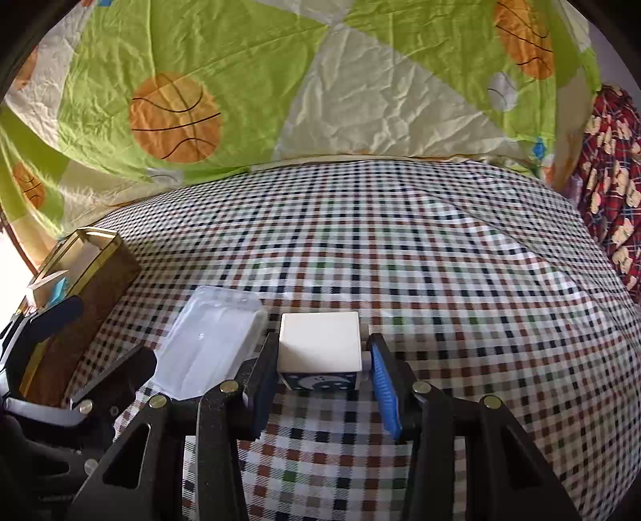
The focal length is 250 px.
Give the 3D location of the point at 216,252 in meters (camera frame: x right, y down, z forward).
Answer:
(-0.104, -0.023, 0.223)

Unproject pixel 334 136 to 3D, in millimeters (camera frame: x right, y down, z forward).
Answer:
(15, -191, 297)

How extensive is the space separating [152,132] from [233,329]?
338mm

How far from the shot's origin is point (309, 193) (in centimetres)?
27.6

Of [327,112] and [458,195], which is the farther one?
[327,112]

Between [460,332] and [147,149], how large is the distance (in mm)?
451

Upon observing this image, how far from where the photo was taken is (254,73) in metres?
0.222

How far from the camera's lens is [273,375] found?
9.6cm

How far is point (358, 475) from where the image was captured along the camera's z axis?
0.090 metres

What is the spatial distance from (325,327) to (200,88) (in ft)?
1.098

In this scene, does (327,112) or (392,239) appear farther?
(327,112)

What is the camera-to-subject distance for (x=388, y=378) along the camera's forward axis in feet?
0.270

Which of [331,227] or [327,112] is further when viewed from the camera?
[327,112]

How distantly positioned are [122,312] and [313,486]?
0.222m

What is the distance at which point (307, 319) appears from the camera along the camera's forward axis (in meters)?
0.116

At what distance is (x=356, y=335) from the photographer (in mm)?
109

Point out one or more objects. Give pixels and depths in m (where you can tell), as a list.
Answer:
- white cube (318, 346): 0.106 m
- checked cloth (440, 261): 0.184 m
- clear plastic case (208, 341)

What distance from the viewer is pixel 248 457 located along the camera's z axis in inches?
3.91
